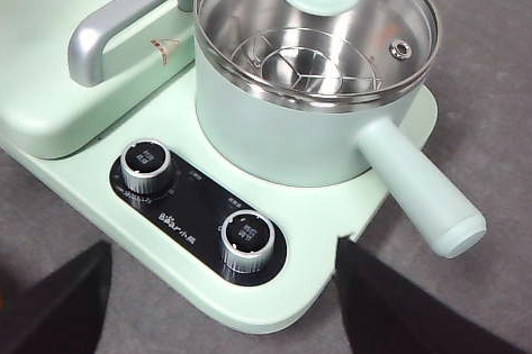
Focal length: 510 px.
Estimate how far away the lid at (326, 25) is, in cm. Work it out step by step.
Physical size: about 15.4 cm
Edges: (197, 25), (438, 25)
Size in pixels = 438 - 197 = 241 px
Depth = focal length * physical size / size in pixels = 510 * 15.4 / 241 = 32.6 cm
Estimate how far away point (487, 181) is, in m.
0.430
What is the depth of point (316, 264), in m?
0.317
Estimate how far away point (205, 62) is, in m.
0.321
